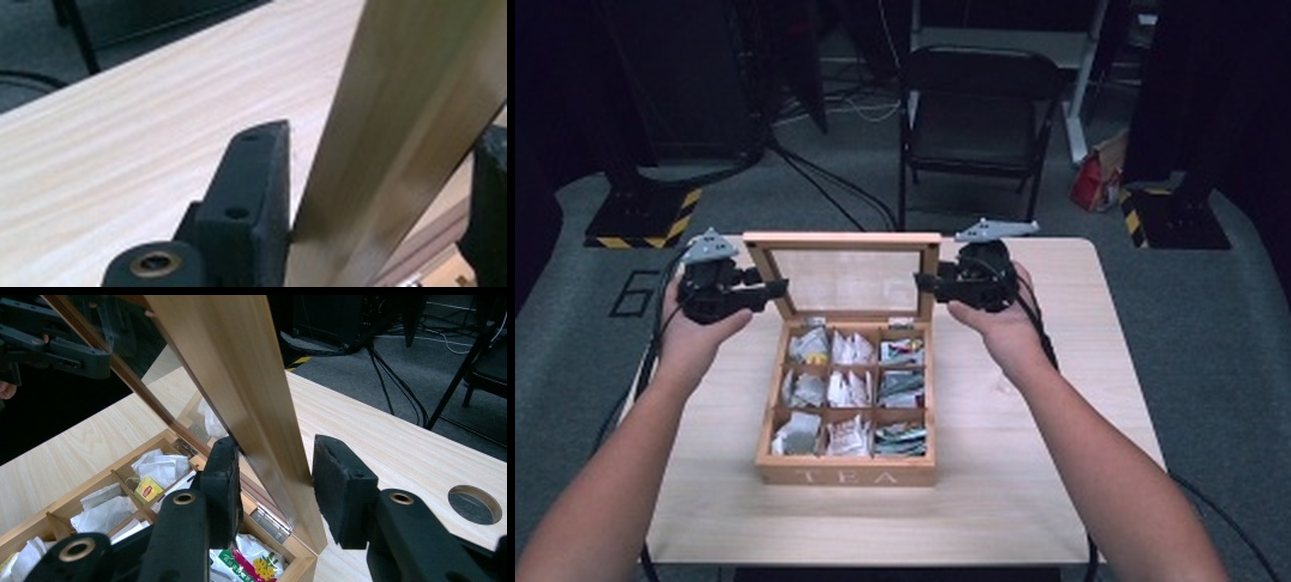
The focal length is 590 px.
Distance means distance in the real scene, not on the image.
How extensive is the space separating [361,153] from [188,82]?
33.5 cm

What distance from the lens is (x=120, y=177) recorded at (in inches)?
14.07

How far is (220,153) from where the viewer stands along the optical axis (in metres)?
0.36

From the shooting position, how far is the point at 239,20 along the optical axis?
1.501ft

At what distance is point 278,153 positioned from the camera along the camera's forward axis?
0.324 feet

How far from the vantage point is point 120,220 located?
1.103ft

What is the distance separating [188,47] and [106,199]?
0.14 m

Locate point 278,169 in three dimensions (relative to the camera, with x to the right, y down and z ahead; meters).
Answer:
(0.004, 0.004, 0.097)

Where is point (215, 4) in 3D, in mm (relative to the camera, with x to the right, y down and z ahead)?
(-92, -358, 1538)

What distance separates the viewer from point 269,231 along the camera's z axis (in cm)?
8.4

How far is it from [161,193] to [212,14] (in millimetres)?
1203

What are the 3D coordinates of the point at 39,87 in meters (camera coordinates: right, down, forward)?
(-0.469, -0.123, 1.382)

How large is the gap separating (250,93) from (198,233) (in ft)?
1.07

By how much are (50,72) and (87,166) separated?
113.1cm

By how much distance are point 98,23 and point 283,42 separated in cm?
116.7

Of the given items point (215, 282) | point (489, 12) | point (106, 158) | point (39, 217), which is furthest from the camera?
point (106, 158)

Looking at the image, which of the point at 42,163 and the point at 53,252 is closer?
the point at 53,252

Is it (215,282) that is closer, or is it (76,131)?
(215,282)

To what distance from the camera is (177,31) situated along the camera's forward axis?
4.789 ft

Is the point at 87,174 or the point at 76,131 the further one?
the point at 76,131

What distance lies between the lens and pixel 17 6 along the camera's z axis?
159.4 centimetres

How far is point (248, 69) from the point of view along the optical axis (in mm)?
418

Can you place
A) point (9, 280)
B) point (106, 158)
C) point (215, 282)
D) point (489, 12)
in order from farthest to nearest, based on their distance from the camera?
point (106, 158)
point (9, 280)
point (215, 282)
point (489, 12)
